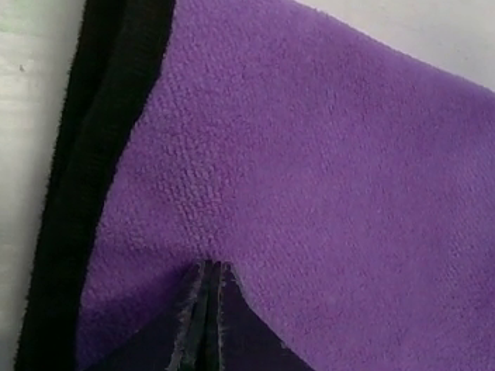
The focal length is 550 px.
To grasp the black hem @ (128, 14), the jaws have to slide left.
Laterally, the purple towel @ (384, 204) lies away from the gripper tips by 6 centimeters to the right.
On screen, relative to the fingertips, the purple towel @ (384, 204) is higher.
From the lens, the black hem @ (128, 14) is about 13 centimeters away.
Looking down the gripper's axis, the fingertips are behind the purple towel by 4 centimeters.
